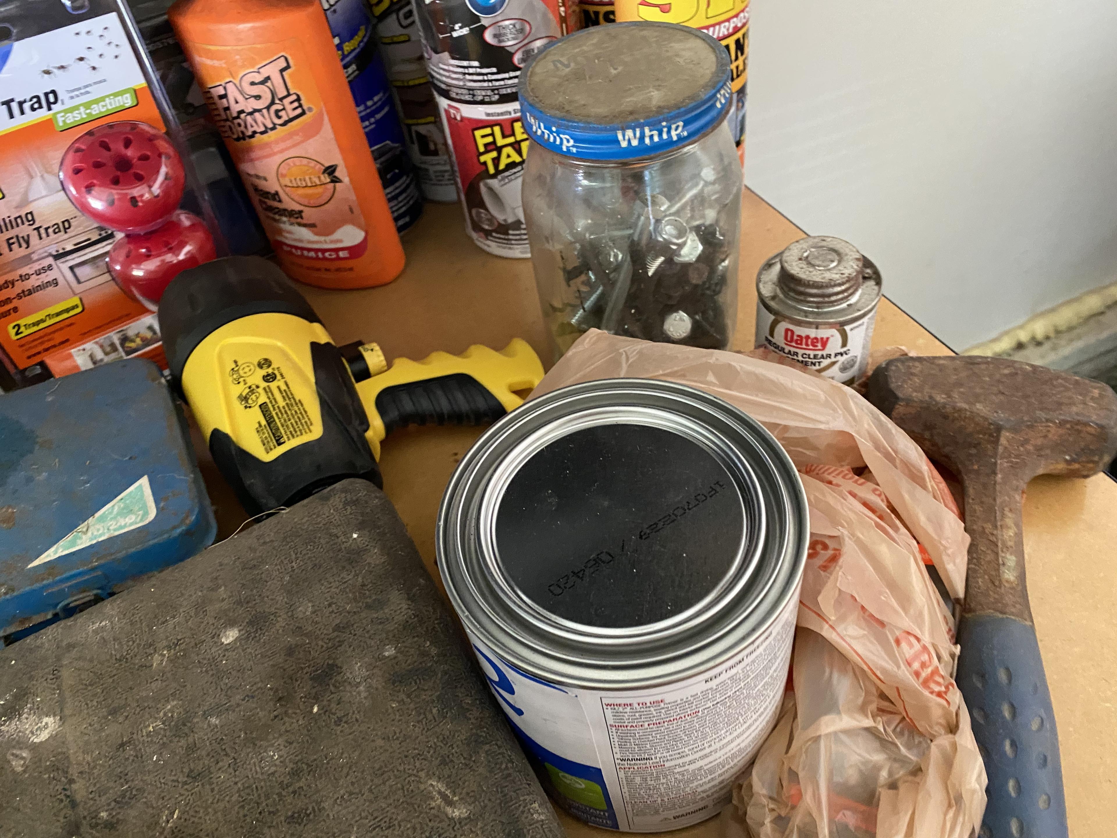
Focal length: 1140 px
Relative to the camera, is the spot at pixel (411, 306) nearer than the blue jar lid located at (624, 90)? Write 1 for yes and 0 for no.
0

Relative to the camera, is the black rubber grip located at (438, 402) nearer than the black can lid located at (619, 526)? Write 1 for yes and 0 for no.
0

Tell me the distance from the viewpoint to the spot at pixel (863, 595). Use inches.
15.1 inches

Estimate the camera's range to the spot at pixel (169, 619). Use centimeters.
39.7 centimeters

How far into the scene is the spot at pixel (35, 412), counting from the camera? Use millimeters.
460 millimeters

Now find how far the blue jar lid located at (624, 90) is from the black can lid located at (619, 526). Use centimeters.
16.7 centimeters

